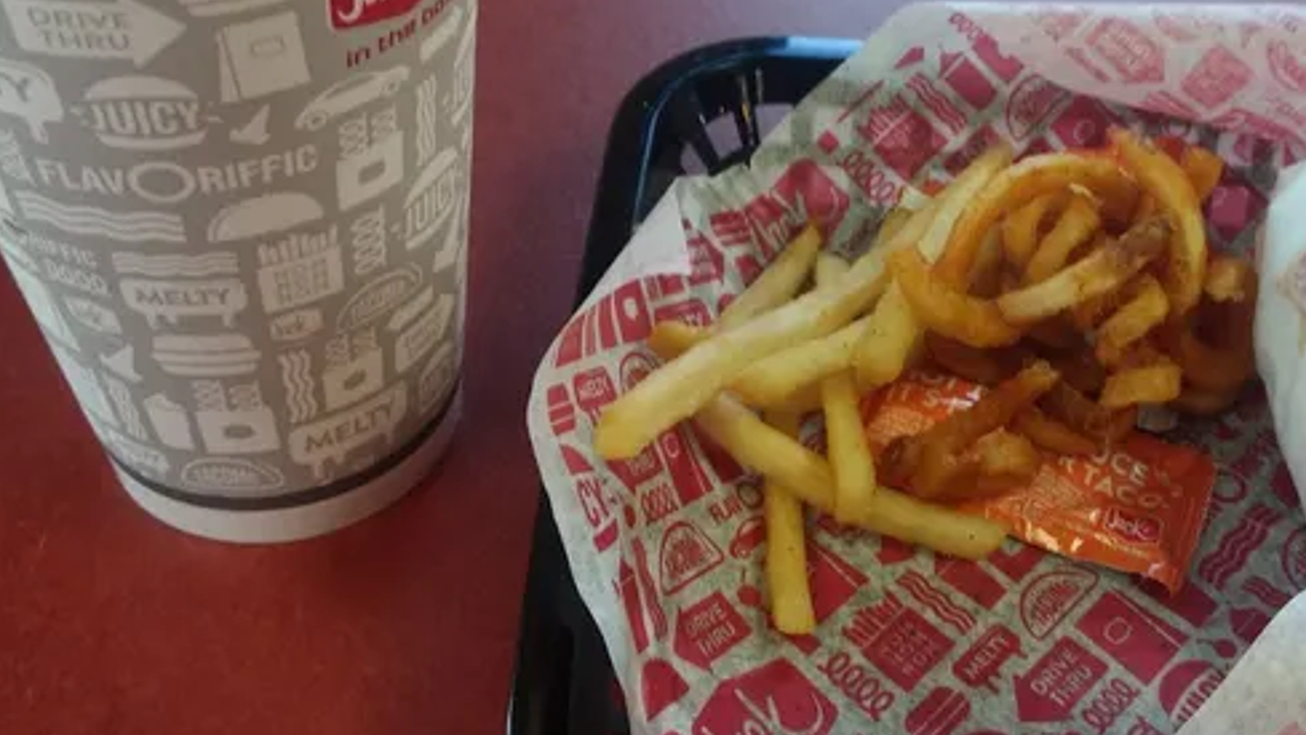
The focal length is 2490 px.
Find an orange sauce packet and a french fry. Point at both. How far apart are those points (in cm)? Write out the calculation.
Orange sauce packet: at (1074, 487), depth ≈ 47.5 cm
French fry: at (821, 485), depth ≈ 44.2 cm
Gap across the image ≈ 4.6 cm
Depth gap = 47.5 - 44.2 = 3.3 cm
Total distance = √(gap across the image² + depth gap²) = √(4.6² + 3.3²) = 5.7 cm
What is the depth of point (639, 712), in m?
0.406
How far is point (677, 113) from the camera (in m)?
0.507
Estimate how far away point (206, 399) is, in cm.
39.6
